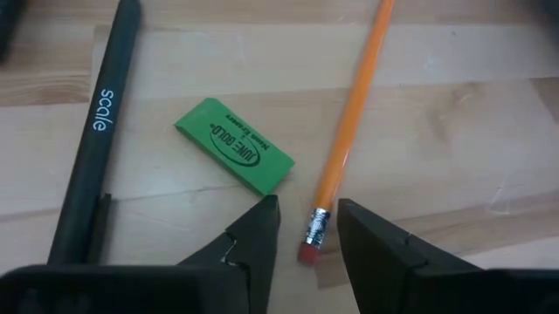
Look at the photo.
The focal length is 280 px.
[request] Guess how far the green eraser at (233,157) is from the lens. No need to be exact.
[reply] Approximately 10 cm.
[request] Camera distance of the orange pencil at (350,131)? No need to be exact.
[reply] 12 cm from the camera.
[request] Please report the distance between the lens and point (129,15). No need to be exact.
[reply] Roughly 11 cm from the viewpoint.
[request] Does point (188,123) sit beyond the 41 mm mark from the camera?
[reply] Yes.
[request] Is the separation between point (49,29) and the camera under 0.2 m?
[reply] Yes.
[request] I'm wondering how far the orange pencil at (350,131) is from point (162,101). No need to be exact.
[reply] Close to 7 cm.
